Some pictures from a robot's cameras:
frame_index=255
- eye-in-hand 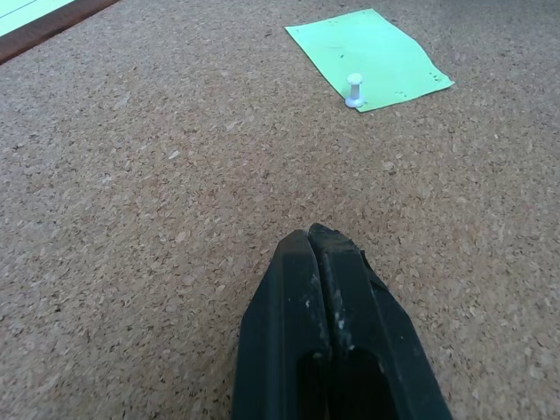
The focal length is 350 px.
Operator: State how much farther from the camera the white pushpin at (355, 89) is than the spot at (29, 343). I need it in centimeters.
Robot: Around 4.8 centimeters deeper.
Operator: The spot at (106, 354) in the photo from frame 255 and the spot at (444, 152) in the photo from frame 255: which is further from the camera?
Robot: My answer is the spot at (444, 152) in the photo from frame 255.
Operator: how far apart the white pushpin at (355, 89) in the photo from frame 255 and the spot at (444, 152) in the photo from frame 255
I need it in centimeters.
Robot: I get 4.2 centimeters.
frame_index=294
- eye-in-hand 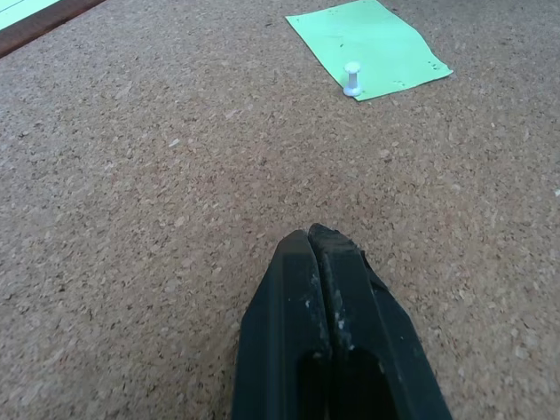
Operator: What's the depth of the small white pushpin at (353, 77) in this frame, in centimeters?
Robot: Somewhere near 13.9 centimeters.
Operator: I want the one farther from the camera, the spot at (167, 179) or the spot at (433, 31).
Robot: the spot at (433, 31)
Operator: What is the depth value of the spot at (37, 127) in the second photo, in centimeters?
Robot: Looks like 13.8 centimeters.
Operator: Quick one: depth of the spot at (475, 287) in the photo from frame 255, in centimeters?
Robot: I'd estimate 9.8 centimeters.
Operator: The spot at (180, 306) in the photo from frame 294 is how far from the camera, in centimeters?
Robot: 9.6 centimeters, roughly.
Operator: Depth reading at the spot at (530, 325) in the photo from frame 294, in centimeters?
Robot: About 9.1 centimeters from the camera.
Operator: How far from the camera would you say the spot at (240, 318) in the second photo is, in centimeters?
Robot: Maybe 9.4 centimeters.
